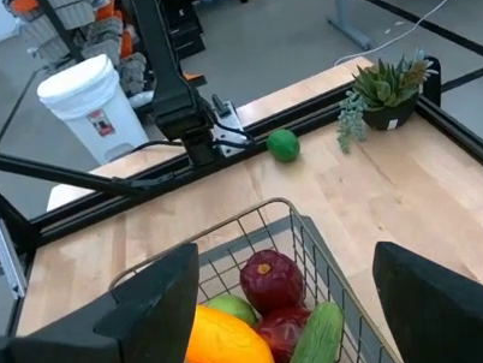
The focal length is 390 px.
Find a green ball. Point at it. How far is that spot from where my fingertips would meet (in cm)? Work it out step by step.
Where the fingertips would meet: pixel (285, 257), depth ≈ 10.9 cm
Green ball: pixel (282, 140), depth ≈ 64.5 cm
Ahead = object depth − fingertip depth = 64.5 − 10.9 = 53.6 cm
Right of the fingertips ≈ 4.8 cm
Down from the fingertips ≈ -10.3 cm
Distance = √(ahead² + right² + down²) = √(53.6² + 4.8² + (-10.3)²) = 54.8 cm
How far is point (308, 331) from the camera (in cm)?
34.1
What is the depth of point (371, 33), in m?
2.682
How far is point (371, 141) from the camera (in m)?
0.636
